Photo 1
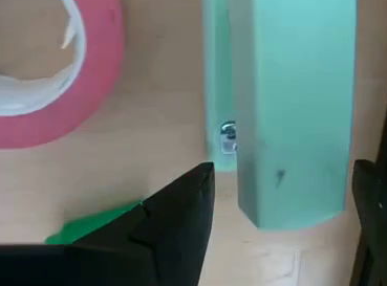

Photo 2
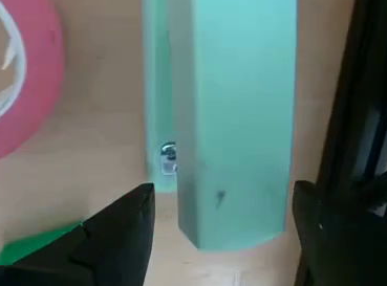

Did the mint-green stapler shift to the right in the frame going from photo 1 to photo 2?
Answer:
no
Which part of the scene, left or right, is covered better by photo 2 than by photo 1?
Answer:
right
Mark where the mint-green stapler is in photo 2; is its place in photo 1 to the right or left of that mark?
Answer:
right
